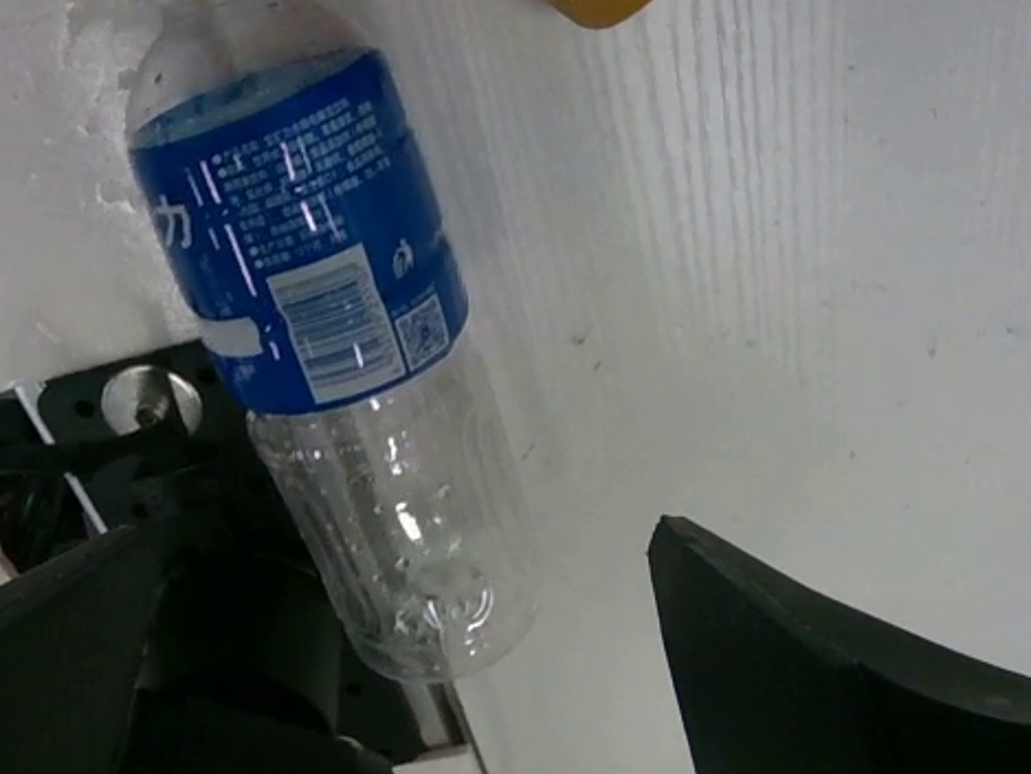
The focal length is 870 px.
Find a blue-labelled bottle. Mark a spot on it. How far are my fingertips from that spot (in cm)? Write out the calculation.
Where the fingertips would meet: pixel (400, 543), depth ≈ 14.9 cm
Blue-labelled bottle: pixel (273, 144), depth ≈ 16.8 cm
Ahead = object depth - fingertip depth = 16.8 - 14.9 = 1.9 cm
Right of the fingertips ≈ -2.5 cm
Down from the fingertips ≈ -7.5 cm
Total distance = √(ahead² + right² + down²) = √(1.9² + (-2.5)² + (-7.5)²) = 8.1 cm
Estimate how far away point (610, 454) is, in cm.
28.2
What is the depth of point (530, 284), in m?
0.249
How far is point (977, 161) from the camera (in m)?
0.233
